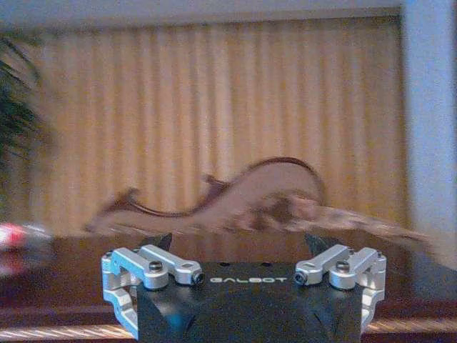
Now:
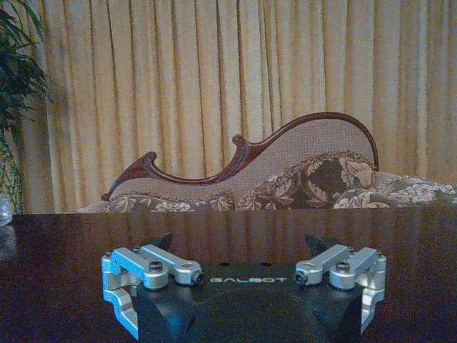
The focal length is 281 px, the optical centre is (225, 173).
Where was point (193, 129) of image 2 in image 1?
[171, 169]
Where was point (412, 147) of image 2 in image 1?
[356, 187]
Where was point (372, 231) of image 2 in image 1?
[282, 239]
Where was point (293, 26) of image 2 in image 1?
[257, 86]
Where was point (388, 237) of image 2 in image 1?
[288, 241]
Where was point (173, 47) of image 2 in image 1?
[155, 98]
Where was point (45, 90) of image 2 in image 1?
[34, 131]
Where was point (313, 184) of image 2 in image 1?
[269, 217]
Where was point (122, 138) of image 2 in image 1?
[104, 176]
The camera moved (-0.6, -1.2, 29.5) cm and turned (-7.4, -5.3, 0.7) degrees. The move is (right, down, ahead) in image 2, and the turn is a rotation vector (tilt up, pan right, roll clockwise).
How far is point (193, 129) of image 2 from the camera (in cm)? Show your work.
Same point in image 1: (171, 169)
Lens distortion: small
Without the rotation = (171, 169) rotated by (7.4, 5.3, -0.7) degrees = (197, 133)
Shift in x = 197 - 193 = 4 px, too small to triangulate
Estimated depth: about 223.8 cm
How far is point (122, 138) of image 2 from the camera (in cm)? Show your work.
Same point in image 1: (104, 176)
Lens distortion: small
Without the rotation = (104, 176) rotated by (7.4, 5.3, -0.7) degrees = (133, 141)
Shift in x = 133 - 122 = 11 px
Pixels from centre = 133 - 225 = -92 px
Depth = (focal length * move right - pixels from centre * move ahead) / shift = (281 * (-0.6) - (-92) * 29.5) / 11 = (-168.6 - (-2714)) / 11 = 2545.4 / 11 = 231.4 cm
